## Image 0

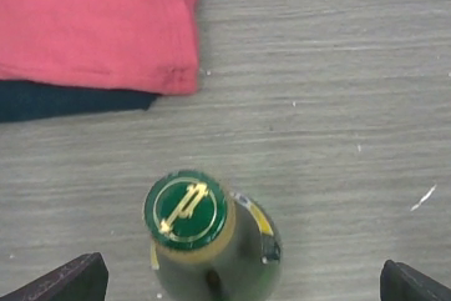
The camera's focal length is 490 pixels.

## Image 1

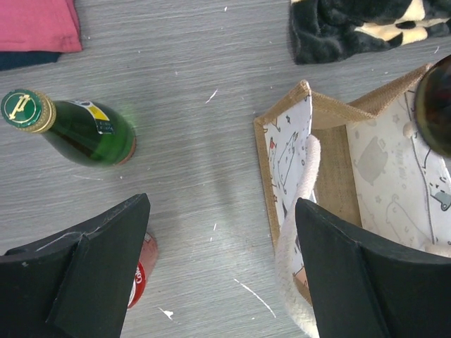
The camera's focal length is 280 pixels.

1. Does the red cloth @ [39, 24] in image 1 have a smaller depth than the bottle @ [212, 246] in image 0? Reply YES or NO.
NO
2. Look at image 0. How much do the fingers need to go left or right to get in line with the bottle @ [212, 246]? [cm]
0.9 cm left
